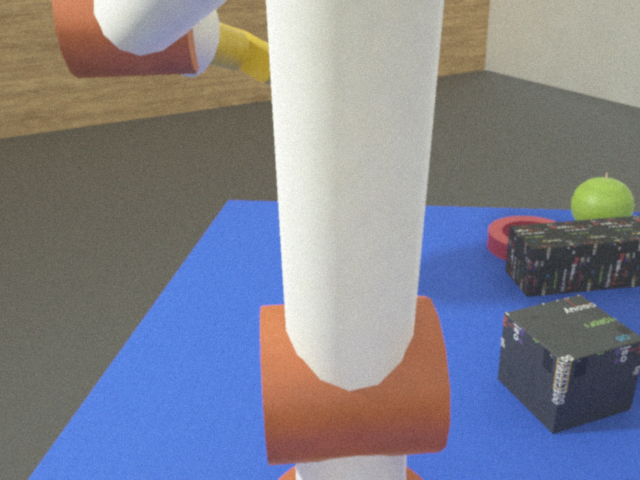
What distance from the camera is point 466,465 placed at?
562 millimetres

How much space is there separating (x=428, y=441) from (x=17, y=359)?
5.429 feet

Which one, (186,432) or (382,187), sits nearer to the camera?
(382,187)

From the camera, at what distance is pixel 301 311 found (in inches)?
14.22

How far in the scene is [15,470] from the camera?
142.2 centimetres

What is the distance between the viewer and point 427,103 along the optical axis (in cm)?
29.7

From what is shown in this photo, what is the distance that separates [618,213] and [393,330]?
2.218ft

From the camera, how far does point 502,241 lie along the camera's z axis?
89.7cm

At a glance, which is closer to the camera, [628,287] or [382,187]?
[382,187]

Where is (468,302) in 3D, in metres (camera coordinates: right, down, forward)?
(0.178, 0.075, 0.802)

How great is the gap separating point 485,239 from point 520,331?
0.362m

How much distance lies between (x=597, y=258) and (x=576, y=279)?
0.035 m

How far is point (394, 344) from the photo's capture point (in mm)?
371

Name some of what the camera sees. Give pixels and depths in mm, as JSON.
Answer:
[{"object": "box", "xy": [569, 362], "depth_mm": 561}]

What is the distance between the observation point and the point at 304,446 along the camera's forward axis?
38.9 centimetres

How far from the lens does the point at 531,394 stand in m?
0.612

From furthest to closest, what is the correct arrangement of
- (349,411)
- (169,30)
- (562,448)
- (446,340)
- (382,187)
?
(446,340), (562,448), (169,30), (349,411), (382,187)

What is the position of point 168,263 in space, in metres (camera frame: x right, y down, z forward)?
(-0.512, 0.080, 2.279)
